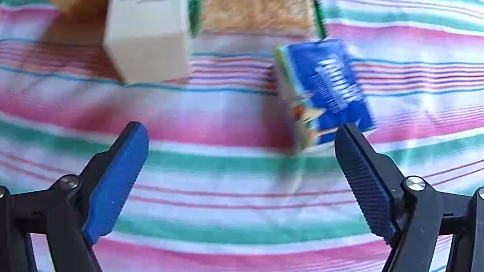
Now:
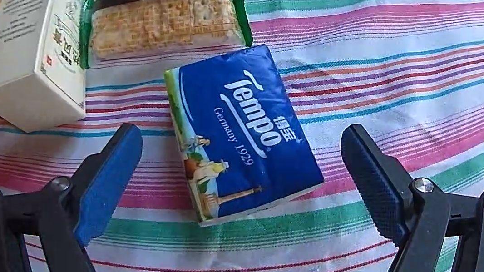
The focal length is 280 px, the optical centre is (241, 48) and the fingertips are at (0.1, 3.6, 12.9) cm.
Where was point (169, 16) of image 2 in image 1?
[270, 8]
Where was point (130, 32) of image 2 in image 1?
[238, 15]
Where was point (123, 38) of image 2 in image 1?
[231, 19]
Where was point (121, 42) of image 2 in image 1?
[229, 21]
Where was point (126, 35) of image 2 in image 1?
[234, 16]
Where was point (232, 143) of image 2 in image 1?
[325, 98]
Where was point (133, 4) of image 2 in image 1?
out of view
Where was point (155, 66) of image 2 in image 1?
[252, 44]
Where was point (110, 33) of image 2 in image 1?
[221, 13]
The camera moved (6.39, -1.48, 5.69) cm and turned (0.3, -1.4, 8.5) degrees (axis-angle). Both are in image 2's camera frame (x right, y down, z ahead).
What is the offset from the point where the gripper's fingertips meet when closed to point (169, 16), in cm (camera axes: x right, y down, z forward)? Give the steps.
Match in image 1: (270, 8)
Lens distortion: small
Without the rotation = (270, 8) rotated by (-0.3, 1.4, -8.5) degrees = (271, 5)
Disparity in x = 271 - 169 = 102 px
Pixels from centre = 271 - 241 = 30 px
Depth = (focal length × move right - pixels from centre × move ahead) / disparity = (280 × 6.39 - 30 × 5.69) / 102 = (1789.2 - 170.7) / 102 = 1618.5 / 102 = 15.9 cm
Right of the camera = (x - centre x) × depth / focal length = (169 - 241) × 15.9 / 280 = -4.1 cm
Down from the camera = (y - centre y) × depth / focal length = (16 - 48) × 15.9 / 280 = -1.8 cm
Offset = (right, down, depth) - fingertips = (-4.1, -1.8, 15.9) - (0.1, 3.6, 12.9) = (-4.2, -5.4, 3.0) cm
Would closing now pinch that exact spot? no
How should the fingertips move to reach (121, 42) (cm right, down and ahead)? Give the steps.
Match in image 1: (229, 21)
Lens distortion: too large to triangulate
Depth by eye ≈ 15.3 cm
Right of the camera ≈ -7.0 cm
Down from the camera ≈ -0.3 cm
Offset = (right, down, depth) - fingertips = (-7.0, -0.3, 15.3) - (0.1, 3.6, 12.9) = (-7.1, -3.9, 2.4) cm
Would closing now pinch that exact spot? no
